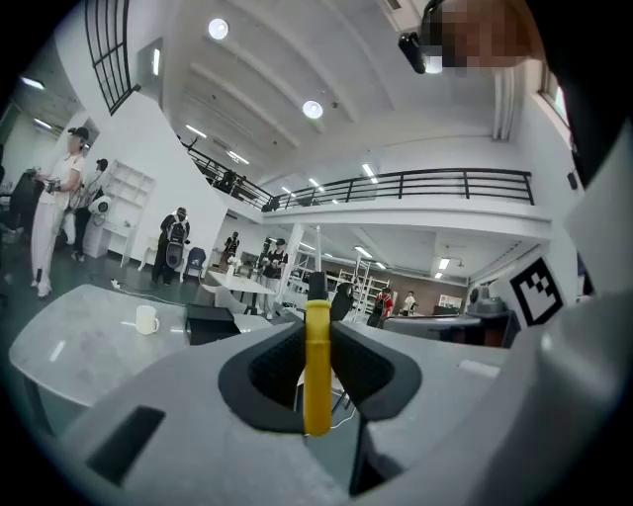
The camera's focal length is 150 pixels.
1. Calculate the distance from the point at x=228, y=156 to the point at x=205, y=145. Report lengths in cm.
142.3cm
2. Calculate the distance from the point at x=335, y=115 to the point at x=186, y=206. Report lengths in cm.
559.7cm
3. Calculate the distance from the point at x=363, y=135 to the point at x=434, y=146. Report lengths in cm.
237.2cm
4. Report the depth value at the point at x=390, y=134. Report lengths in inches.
140.8in
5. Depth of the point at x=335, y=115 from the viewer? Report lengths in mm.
4313mm
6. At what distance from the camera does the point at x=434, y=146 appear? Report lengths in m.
2.659m
